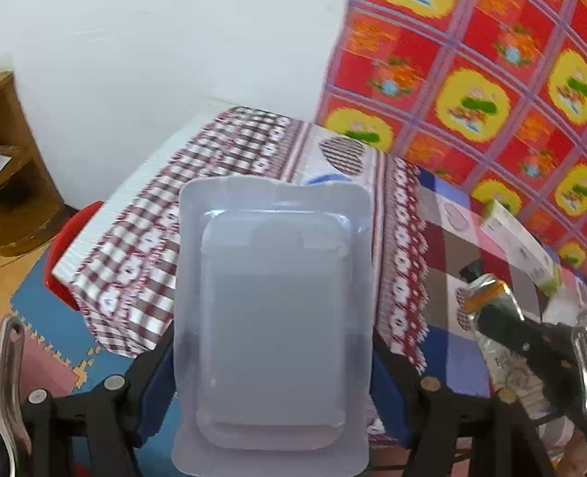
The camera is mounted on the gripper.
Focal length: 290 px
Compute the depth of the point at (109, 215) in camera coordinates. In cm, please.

28.5

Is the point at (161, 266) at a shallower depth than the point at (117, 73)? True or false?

True.

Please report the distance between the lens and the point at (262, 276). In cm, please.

9.4

